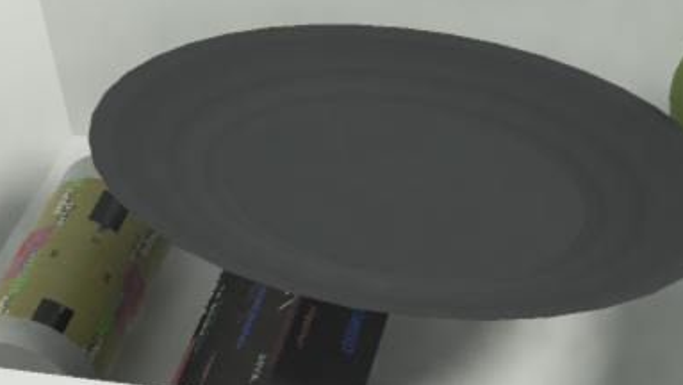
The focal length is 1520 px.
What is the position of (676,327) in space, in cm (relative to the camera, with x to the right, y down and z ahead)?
(14.7, 5.9, 66.2)

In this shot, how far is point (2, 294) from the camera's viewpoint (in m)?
0.628

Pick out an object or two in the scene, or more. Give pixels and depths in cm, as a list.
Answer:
- plate (409, 172): 60.8 cm

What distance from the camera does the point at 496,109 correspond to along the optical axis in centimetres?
66.1

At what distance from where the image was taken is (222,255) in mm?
506

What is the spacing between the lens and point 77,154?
79.9cm

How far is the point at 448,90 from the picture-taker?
671 mm

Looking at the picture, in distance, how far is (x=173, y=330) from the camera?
0.686 metres

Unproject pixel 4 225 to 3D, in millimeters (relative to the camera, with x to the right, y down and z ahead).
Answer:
(-166, 16, 743)

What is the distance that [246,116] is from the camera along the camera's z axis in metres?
0.632

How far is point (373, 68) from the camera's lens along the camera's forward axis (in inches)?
26.64
